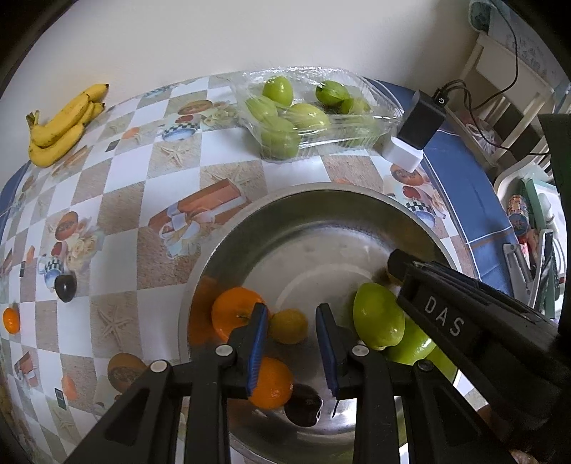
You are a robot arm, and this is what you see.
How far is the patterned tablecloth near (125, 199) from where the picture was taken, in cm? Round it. 19 cm or so.
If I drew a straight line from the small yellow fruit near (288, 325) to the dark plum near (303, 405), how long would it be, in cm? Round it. Just about 6 cm.
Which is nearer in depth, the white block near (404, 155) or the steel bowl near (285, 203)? Pretty sure it's the steel bowl.
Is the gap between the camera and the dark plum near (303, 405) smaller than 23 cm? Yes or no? Yes.
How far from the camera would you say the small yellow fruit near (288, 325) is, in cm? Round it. It's roughly 14 cm from the lens.
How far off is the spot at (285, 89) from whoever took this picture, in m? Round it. 0.22 m.
